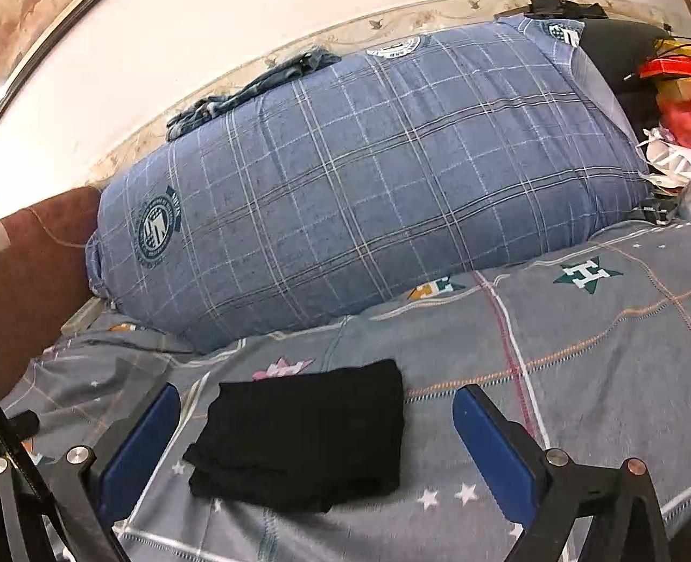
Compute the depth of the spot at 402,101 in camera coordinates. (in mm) Around 513 mm.
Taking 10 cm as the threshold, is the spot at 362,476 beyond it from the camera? Yes.
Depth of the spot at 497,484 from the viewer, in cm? Around 7.5 cm.
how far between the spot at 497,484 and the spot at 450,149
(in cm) Around 52.9 cm.
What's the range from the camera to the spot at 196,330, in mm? Around 615 mm.
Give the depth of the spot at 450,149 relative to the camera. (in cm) Around 50.6 cm.
